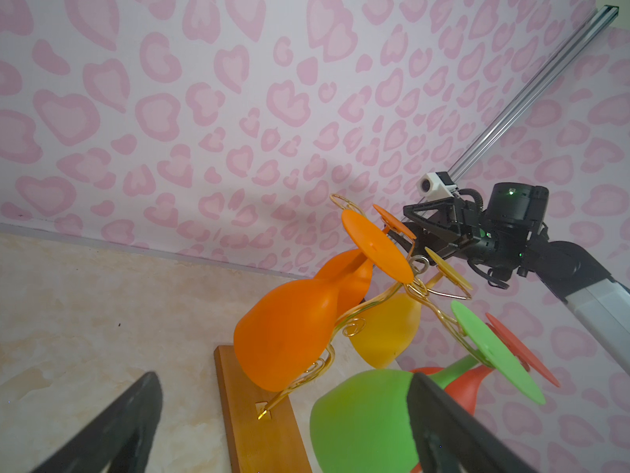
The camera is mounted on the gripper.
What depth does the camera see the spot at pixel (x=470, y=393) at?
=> I'd estimate 29.8cm.
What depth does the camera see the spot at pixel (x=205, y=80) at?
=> I'd estimate 40.3cm.
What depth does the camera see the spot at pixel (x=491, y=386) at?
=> I'd estimate 75.4cm.
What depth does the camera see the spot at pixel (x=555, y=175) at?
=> I'd estimate 76.3cm.
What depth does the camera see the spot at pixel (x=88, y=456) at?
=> I'd estimate 5.5cm.
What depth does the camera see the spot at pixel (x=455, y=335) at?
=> I'd estimate 19.6cm.
